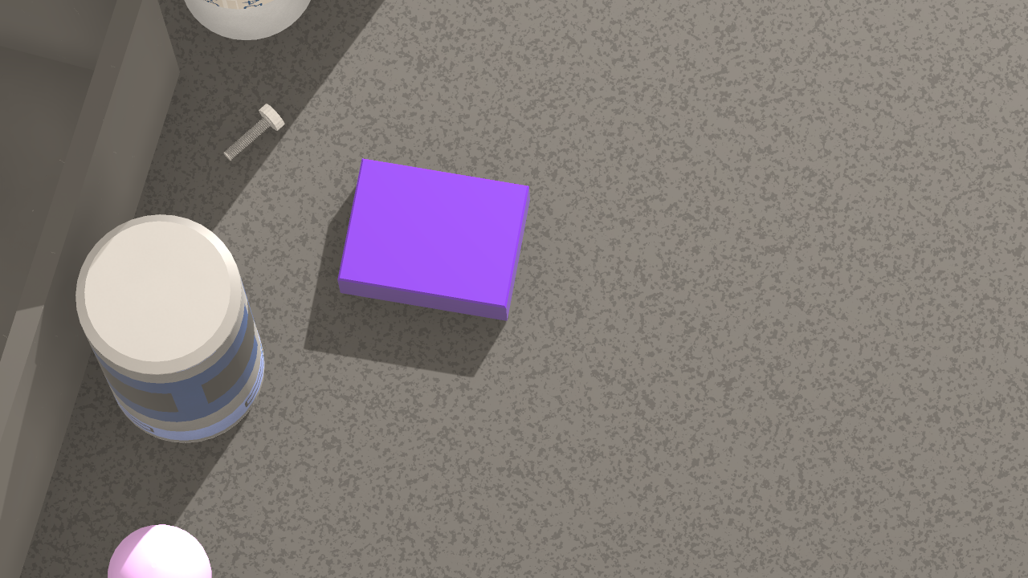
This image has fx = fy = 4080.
Is the bolt at (x=256, y=130) less than 2.8 ft away from where the picture was taken? Reply YES or NO.
NO
Checking: how far is the bolt at (x=256, y=130) from the box at (x=434, y=239)? Use feet.
Roughly 0.3 ft
What's the camera depth reading for the box at (x=434, y=239)? Use feet.
Roughly 5.7 ft
What is the depth value of the can at (x=171, y=327)? Use feet.
Roughly 5.3 ft
